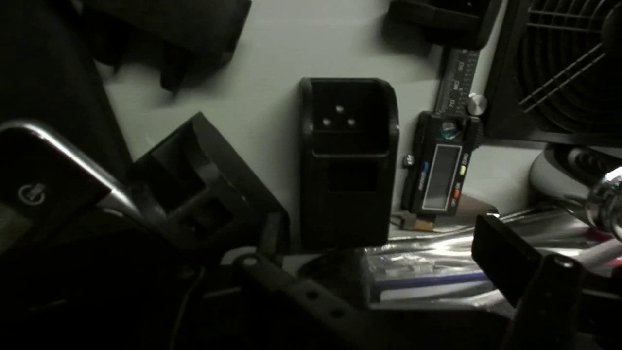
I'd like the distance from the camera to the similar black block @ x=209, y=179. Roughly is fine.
7 inches
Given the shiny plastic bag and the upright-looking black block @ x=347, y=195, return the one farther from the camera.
The shiny plastic bag
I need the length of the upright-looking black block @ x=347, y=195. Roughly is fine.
3 inches
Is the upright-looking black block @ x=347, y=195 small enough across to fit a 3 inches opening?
Yes
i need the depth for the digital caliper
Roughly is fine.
8 inches
